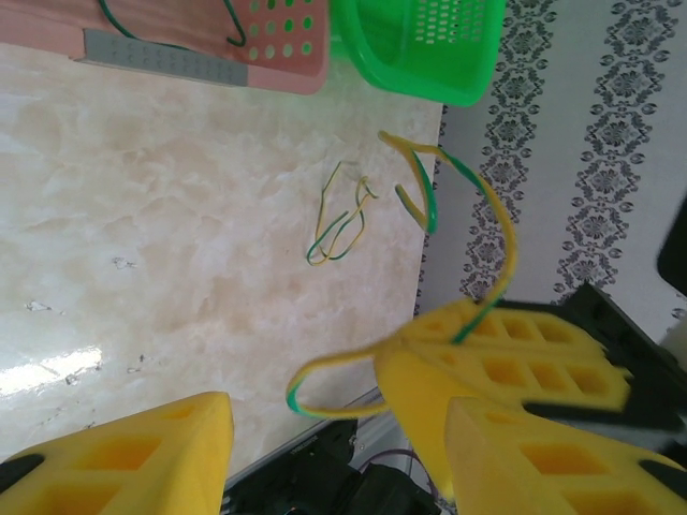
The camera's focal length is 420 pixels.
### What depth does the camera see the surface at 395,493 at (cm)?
The surface at 395,493 sits about 40.0 cm away.

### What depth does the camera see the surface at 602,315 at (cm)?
The surface at 602,315 sits about 15.0 cm away.

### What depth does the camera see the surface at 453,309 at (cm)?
The surface at 453,309 sits about 13.1 cm away.

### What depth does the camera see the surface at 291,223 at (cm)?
The surface at 291,223 sits about 38.7 cm away.

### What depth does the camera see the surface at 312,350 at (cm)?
The surface at 312,350 sits about 45.3 cm away.

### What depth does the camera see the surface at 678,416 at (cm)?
The surface at 678,416 sits about 10.5 cm away.

